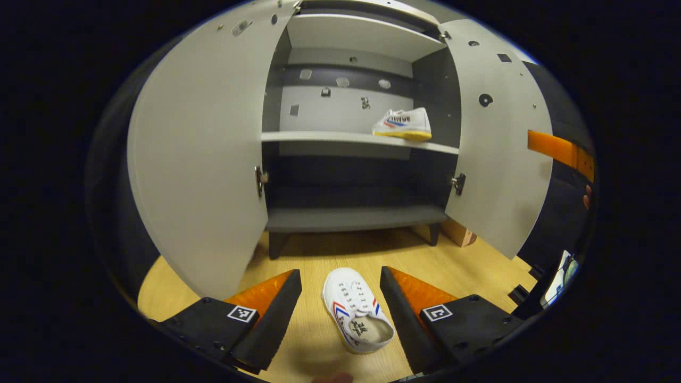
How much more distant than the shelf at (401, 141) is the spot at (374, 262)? by 6.3 centimeters
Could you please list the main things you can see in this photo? I can see an open cabinet, white shoes, a wooden-looking floor and black and orange gripper jaws.
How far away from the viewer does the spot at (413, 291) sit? The spot at (413, 291) sits about 9.6 centimeters away.
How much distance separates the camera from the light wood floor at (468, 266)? Around 33.1 centimeters.
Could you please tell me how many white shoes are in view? There are two white shoes in view.
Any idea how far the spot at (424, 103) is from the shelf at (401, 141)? It comes to 32.7 centimeters.
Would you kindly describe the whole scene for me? A fisheye view shows a cabinet with its pale doors swung open and a white sneaker resting on one of its shelves. A matching sneaker lies on the light wood-coloured floor in front, between the black and orange jaws of a gripper.
